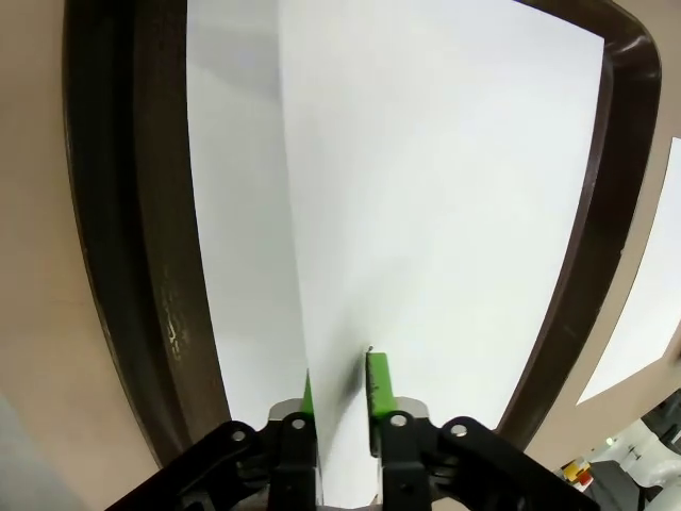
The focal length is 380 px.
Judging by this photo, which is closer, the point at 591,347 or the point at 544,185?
the point at 544,185

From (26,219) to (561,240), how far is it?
29.3 centimetres

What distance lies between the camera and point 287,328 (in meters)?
0.191

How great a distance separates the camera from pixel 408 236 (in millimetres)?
179

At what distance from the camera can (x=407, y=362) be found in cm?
22.2

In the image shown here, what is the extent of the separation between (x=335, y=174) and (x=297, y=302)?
0.218 ft

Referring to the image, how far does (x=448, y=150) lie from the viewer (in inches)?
6.48

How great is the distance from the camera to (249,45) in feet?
0.408

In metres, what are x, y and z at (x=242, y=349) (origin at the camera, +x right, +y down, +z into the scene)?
(-0.054, 0.039, 0.190)

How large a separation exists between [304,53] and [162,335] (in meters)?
0.143

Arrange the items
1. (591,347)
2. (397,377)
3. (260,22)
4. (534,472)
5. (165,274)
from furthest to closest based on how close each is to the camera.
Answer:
1. (591,347)
2. (397,377)
3. (165,274)
4. (260,22)
5. (534,472)

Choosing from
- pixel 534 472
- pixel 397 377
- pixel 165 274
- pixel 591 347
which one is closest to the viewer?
pixel 534 472

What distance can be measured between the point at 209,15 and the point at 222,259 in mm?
103

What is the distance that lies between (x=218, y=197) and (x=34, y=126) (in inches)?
3.47

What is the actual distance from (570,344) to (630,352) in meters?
0.206

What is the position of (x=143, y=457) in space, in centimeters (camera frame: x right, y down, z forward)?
(-13.5, 12.2, 21.0)

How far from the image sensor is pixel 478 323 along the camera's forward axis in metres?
0.227

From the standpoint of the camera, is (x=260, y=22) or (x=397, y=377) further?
(x=397, y=377)

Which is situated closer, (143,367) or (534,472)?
(534,472)

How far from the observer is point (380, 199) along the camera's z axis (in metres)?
0.165

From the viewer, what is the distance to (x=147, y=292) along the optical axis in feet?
0.519

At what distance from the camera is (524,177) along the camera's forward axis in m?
0.185

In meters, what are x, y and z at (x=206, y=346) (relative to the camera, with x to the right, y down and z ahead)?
(-0.071, 0.037, 0.183)
